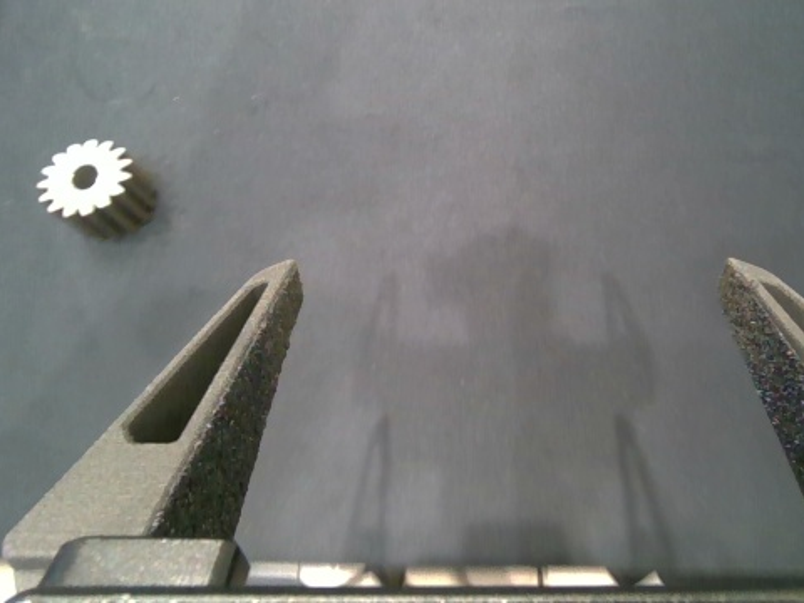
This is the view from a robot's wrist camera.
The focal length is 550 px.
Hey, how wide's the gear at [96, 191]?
Around 1.5 in
